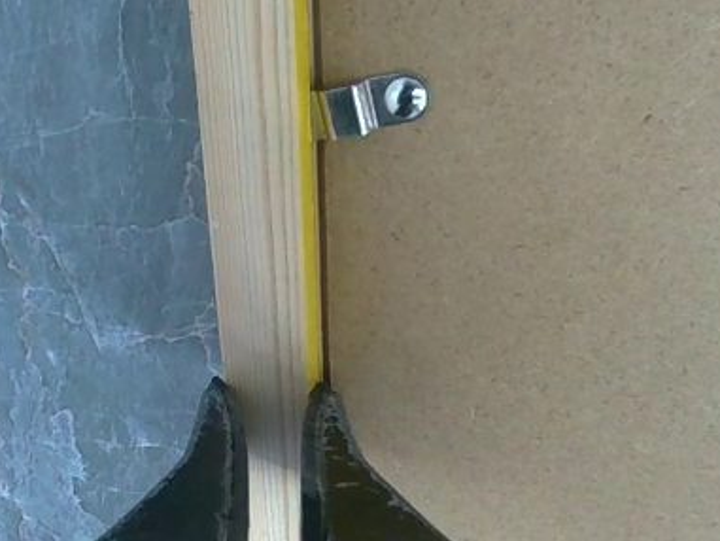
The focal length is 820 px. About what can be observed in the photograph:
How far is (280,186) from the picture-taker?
0.408 feet

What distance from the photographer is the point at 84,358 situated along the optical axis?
170 millimetres

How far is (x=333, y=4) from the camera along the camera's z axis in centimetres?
12.2

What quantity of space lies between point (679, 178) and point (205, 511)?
0.081 m

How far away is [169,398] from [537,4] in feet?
0.346

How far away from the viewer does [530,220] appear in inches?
5.09

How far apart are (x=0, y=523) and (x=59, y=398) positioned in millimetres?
50

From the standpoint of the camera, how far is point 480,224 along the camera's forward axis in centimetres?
13.1

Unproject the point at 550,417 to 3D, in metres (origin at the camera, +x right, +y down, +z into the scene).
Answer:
(0.032, 0.025, 0.143)

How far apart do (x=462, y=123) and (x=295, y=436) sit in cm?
5.2

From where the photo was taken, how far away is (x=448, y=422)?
0.148 m

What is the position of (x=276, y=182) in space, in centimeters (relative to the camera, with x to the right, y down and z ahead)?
(-1.3, -1.3, 12.4)

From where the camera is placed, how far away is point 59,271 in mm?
161

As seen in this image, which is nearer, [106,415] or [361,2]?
[361,2]

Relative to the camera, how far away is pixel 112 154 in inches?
5.80

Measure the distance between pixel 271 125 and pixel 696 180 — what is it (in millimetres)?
62

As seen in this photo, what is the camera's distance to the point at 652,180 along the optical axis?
0.403ft

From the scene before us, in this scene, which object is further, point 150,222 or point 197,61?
point 150,222

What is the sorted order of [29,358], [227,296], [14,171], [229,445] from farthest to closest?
1. [29,358]
2. [14,171]
3. [227,296]
4. [229,445]

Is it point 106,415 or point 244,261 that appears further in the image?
point 106,415

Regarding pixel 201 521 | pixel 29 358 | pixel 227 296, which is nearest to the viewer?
pixel 201 521

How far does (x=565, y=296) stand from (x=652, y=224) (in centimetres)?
1.7

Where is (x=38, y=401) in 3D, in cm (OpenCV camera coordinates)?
(-7.3, 3.0, 17.8)
